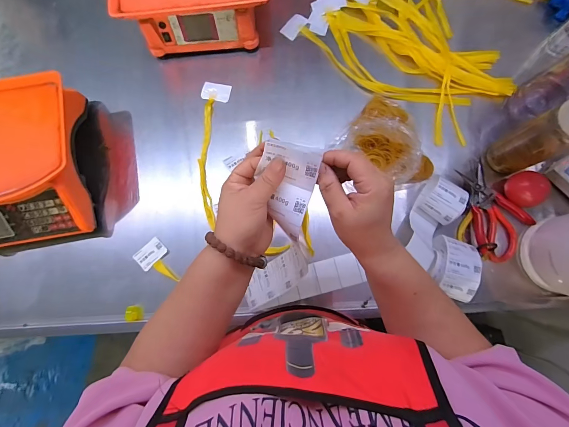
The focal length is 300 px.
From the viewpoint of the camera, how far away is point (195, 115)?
0.648m

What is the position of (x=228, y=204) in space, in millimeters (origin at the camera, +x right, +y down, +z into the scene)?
(-60, -10, 321)

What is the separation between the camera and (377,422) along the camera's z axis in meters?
0.212

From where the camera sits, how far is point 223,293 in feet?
1.068

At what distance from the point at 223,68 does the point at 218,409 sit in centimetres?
66.7

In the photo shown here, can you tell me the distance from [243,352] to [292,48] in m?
0.645

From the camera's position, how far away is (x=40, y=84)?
540 mm

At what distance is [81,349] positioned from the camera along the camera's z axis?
1504 millimetres

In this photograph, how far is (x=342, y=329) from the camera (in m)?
0.328

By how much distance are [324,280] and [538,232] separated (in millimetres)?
430

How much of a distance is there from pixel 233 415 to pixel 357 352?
12.2cm

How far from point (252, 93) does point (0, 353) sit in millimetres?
1180

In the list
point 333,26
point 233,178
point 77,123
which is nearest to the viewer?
point 233,178

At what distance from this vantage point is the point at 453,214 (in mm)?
558

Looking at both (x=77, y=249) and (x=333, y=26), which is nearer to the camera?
(x=77, y=249)

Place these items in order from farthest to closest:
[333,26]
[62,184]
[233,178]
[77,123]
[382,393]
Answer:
[333,26] > [77,123] > [62,184] > [233,178] > [382,393]

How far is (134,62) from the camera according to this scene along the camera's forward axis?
2.291ft

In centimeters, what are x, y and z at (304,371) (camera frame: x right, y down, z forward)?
(1.7, 13.4, 25.4)

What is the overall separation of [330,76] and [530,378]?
602 mm

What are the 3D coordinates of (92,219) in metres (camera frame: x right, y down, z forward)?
(-0.380, 0.013, 0.592)

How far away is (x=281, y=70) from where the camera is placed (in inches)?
26.33

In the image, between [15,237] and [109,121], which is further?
[109,121]
